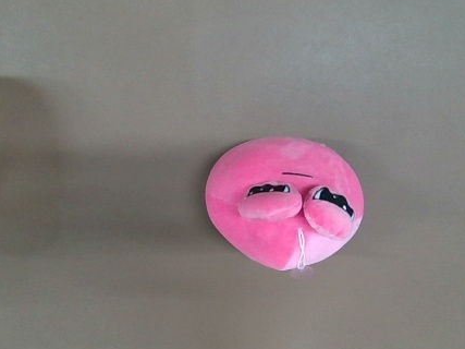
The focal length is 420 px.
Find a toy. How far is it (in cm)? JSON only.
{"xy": [283, 197], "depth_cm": 40.0}
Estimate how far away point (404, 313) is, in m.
0.618
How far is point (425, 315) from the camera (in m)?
0.617
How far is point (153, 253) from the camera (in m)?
0.616
